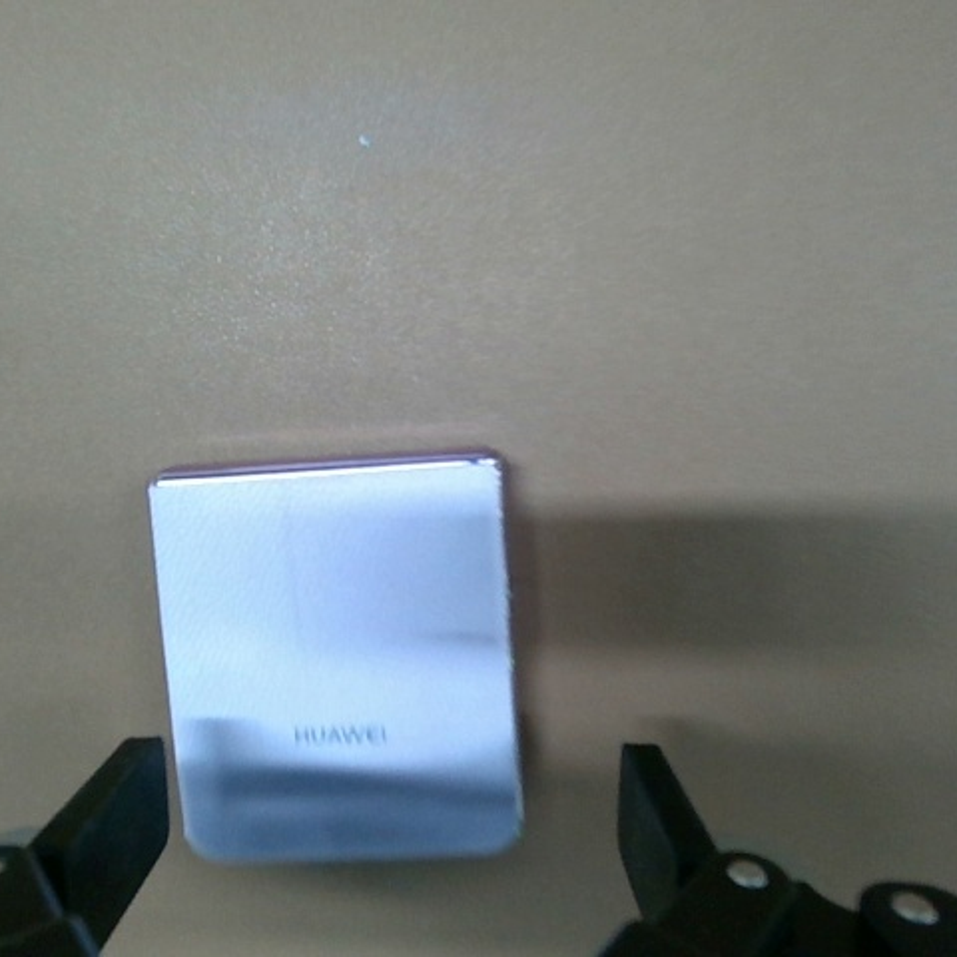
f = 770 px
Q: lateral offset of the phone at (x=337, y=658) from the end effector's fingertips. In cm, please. 1.3cm left
